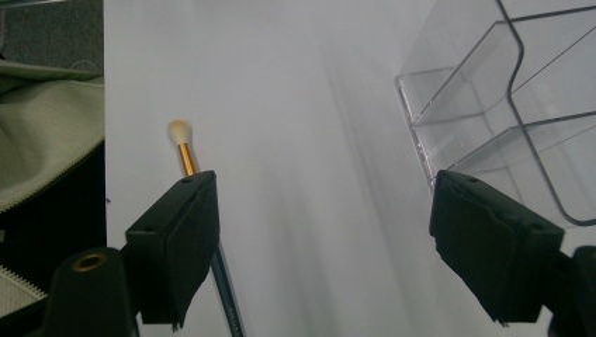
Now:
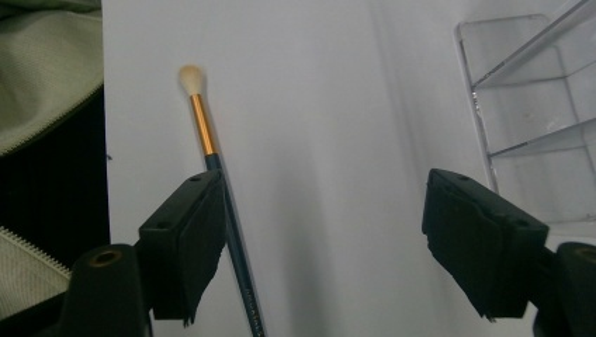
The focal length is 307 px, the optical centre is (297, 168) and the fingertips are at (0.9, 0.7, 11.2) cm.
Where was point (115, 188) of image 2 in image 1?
[113, 228]
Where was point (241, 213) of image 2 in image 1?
[224, 242]
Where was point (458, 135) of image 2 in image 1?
[405, 164]
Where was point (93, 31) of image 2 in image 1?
[94, 96]
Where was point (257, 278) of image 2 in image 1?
[240, 298]
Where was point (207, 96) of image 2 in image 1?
[192, 144]
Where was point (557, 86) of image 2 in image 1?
[478, 120]
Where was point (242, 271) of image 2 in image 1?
[226, 293]
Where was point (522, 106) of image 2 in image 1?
[453, 137]
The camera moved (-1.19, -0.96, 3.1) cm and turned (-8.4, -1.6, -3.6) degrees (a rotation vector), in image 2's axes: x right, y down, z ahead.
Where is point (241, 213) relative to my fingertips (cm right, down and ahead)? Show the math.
In image 1: (224, 242)
Lens distortion: small
With the camera's turn undone = (224, 242) rotated by (8.4, 1.6, 3.6) degrees = (232, 191)
Shift in y = 191 − 213 = -22 px
Pixels from centre = 191 − 168 = 23 px
Depth = (focal length × move down − pixels from centre × move ahead) ÷ shift = (307 × (-0.96) − 23 × 3.1) ÷ (-22) = (-294.72 − 71.3) ÷ (-22) = -366.02 ÷ (-22) = 16.6 cm
Right of the camera = (x − centre x) × depth ÷ focal length = (241 − 297) × 16.6 ÷ 307 = -3.0 cm
Down from the camera = (y − centre y) × depth ÷ focal length = (213 − 168) × 16.6 ÷ 307 = 2.4 cm
From the fingertips = (right, down, depth) − fingertips = (-3.0, 2.4, 16.6) − (0.9, 0.7, 11.2) = (-3.9, 1.7, 5.4) cm
Between the fingers? no
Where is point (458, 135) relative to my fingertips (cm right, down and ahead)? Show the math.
In image 1: (405, 164)
Lens distortion: small
With the camera's turn undone = (405, 164) rotated by (8.4, 1.6, 3.6) degrees = (417, 126)
Shift in x = 417 − 458 = -41 px
Pixels from centre = 417 − 297 = 120 px
Depth = (focal length × move right − pixels from centre × move ahead) ÷ shift = (307 × (-1.19) − 120 × 3.1) ÷ (-41) = (-365.33 − 372) ÷ (-41) = -737.33 ÷ (-41) = 18.0 cm
Right of the camera ≈ 9.6 cm
Down from the camera ≈ -1.9 cm
From the fingertips = (right, down, depth) − fingertips = (9.6, -1.9, 18.0) − (0.9, 0.7, 11.2) = (8.7, -2.6, 6.8) cm
Between the fingers? no
